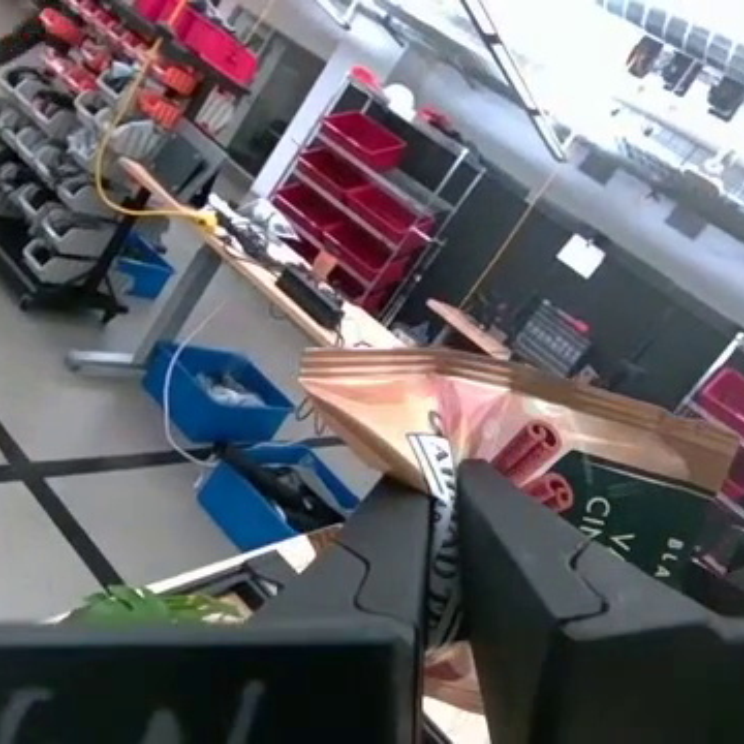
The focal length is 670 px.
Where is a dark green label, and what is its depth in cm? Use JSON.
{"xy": [639, 513], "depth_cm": 11.0}
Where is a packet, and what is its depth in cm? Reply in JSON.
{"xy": [621, 463], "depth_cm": 11.0}
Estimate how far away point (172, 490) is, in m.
2.358
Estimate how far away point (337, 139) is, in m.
5.239
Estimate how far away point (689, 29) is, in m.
3.766
